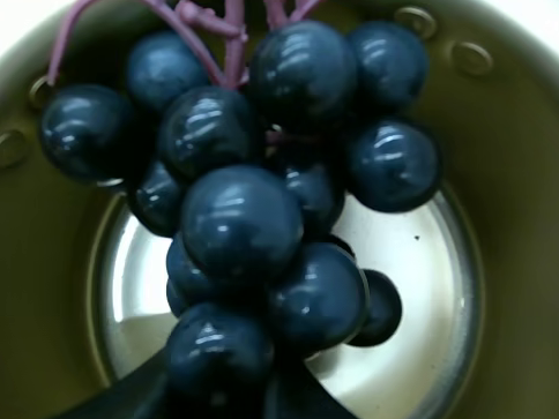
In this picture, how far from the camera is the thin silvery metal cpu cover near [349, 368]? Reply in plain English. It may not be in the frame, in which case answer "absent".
absent

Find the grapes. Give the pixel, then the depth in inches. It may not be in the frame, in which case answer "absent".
[248, 212], 3.0 in

